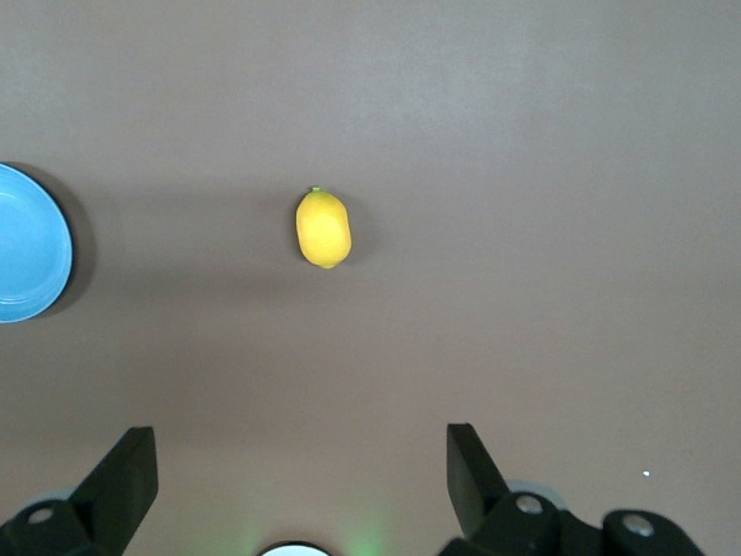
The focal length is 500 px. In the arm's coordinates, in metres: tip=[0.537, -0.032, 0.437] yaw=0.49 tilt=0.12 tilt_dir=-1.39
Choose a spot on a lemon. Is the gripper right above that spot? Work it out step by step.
Lemon: at (322, 220)
Where the gripper would land: (333, 226)
Gap right in the picture: about -0.012 m
Gap up in the picture: about 0.007 m
Picture right, in the arm's axes = (cos(yaw), sin(yaw)) = (cos(0.49), sin(0.49)) = (0.882, 0.471)
Picture up, in the arm's axes = (-sin(yaw), cos(yaw)) = (-0.471, 0.882)
Move = gap right * picture right + gap up * picture up = -0.012 * (0.882, 0.471) + 0.007 * (-0.471, 0.882) = (-0.014, 0.001) m
New position = tip + move = (0.537, -0.032) + (-0.014, 0.001) = (0.523, -0.031) m
Distance to move = sqrt((-0.014)^2 + 0.001^2) = 0.014 m
Lined up (within 0.02 m)? 0.014 < 0.02, so yes
